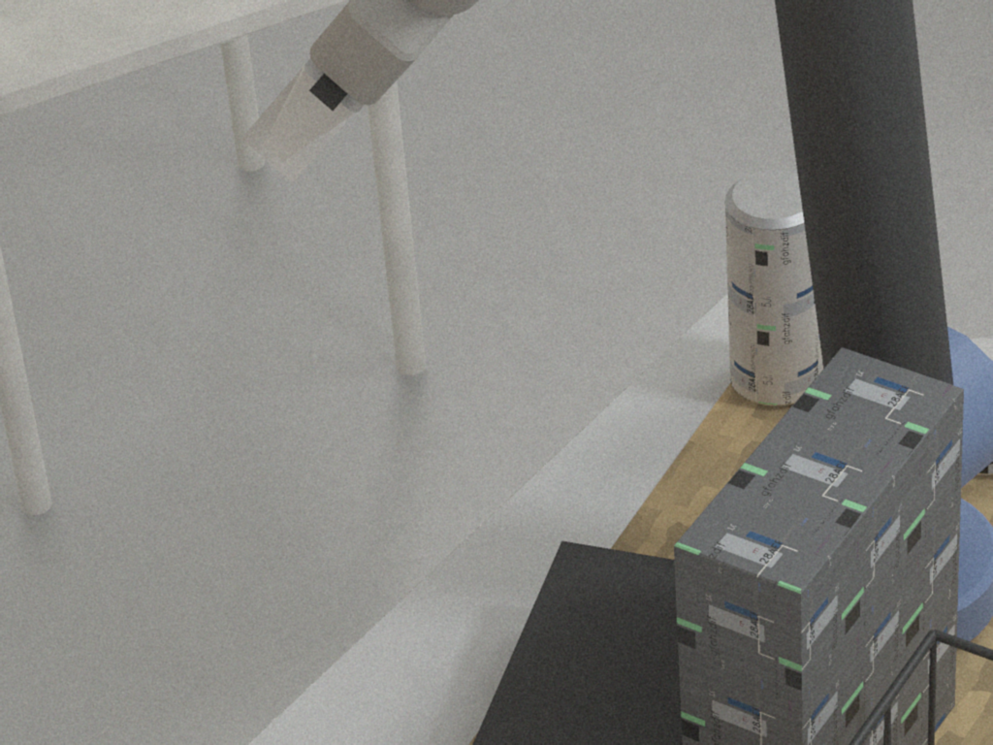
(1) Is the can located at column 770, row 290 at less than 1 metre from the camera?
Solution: no
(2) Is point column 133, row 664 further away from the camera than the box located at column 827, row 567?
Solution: yes
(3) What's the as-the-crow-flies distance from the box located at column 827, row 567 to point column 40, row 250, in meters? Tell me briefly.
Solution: Roughly 2.0 metres.
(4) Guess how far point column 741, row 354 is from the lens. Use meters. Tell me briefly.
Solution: The depth is 1.9 metres.
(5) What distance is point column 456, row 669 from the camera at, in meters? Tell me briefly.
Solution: That's 1.8 metres.
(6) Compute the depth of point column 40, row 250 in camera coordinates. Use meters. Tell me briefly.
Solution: 3.4 metres.
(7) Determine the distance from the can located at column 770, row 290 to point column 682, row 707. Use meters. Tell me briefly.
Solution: The distance is about 0.3 metres.
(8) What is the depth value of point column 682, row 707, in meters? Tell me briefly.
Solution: Roughly 1.6 metres.
